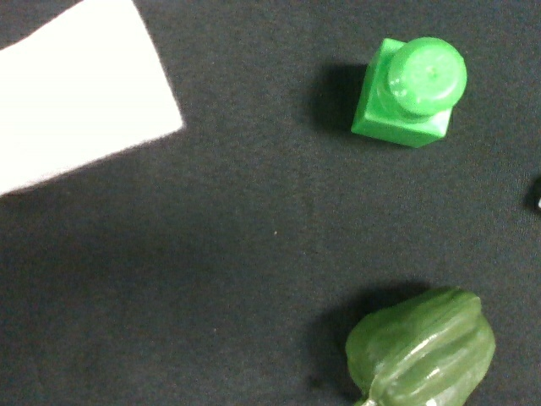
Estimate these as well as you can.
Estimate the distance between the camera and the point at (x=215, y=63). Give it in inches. That's 9.1 inches.
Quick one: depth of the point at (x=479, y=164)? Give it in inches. About 9.1 inches from the camera.
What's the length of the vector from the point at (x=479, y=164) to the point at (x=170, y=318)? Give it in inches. Somewhere around 6.1 inches.
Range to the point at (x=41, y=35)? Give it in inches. 8.1 inches, roughly.
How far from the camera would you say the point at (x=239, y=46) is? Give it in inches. The depth is 9.1 inches.
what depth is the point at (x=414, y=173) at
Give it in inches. The depth is 9.1 inches.
